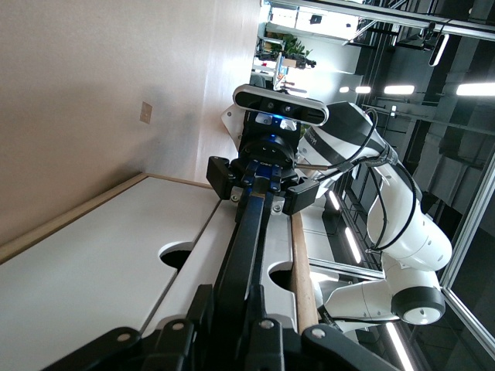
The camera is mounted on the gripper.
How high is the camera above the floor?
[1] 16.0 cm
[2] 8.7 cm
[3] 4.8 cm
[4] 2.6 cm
1
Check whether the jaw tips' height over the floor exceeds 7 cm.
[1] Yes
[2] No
1
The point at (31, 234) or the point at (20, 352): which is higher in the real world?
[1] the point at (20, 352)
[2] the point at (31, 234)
1
